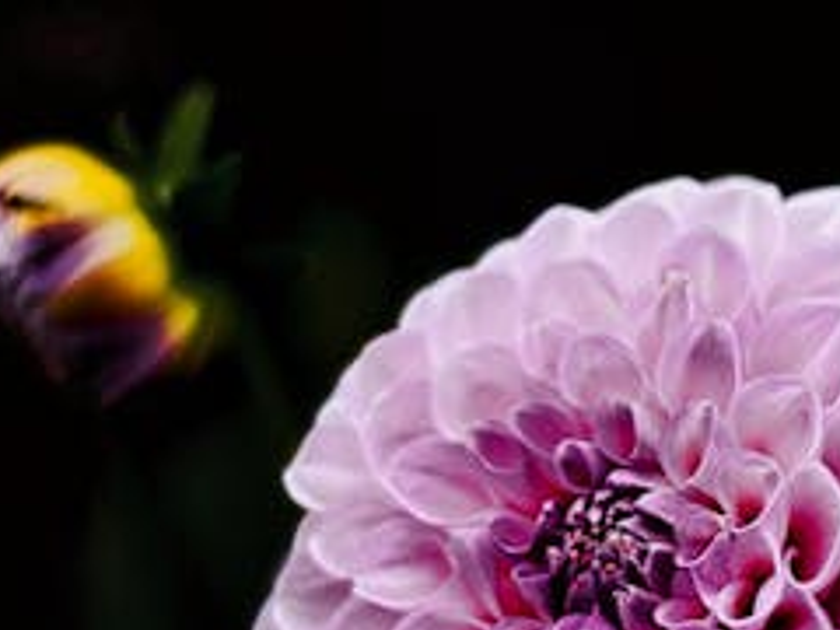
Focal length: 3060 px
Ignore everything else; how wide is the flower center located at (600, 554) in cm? 1.6
